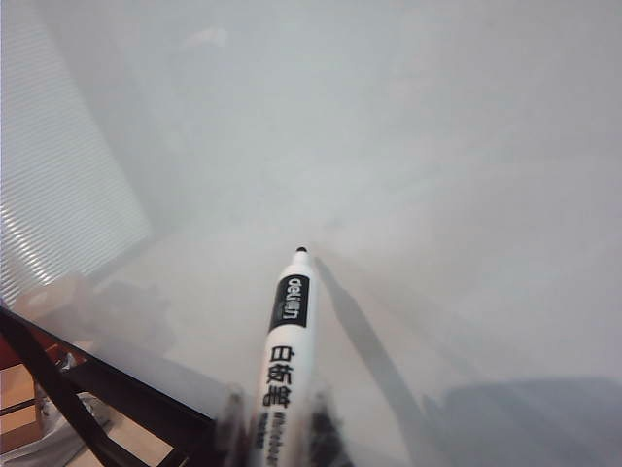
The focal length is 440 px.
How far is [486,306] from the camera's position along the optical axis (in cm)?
15.9

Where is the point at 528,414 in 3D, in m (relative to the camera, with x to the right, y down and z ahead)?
(0.082, 0.071, 0.172)

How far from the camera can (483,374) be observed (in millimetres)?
175

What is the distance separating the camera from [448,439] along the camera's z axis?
0.211m

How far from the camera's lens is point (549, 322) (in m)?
0.147

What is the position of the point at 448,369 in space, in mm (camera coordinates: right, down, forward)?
(55, 57, 186)

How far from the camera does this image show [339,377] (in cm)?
24.1

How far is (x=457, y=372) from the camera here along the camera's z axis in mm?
183

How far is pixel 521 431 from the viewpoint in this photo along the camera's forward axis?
178 millimetres

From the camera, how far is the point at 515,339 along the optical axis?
6.21 inches

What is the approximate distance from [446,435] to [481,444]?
0.018 metres

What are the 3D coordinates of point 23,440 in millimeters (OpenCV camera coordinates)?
(-945, 671, 1421)

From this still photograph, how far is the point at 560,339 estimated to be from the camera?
0.484ft

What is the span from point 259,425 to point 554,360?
0.114 meters
